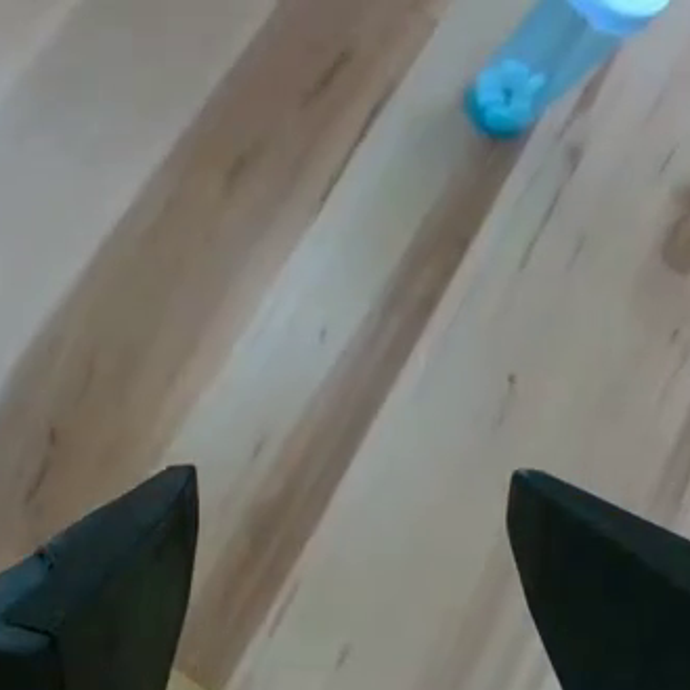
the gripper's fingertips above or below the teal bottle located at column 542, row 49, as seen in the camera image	below
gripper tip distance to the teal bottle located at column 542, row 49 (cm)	13.5
